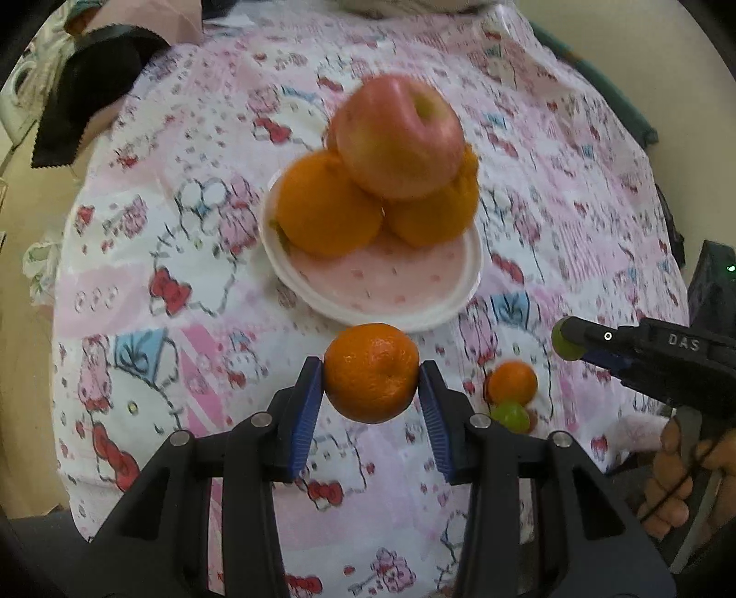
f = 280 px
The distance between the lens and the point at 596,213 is 37.5 cm.
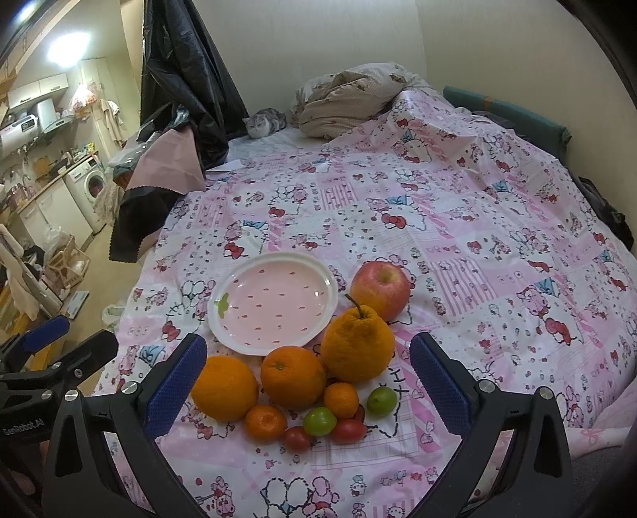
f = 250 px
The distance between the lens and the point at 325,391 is 23.8 cm.
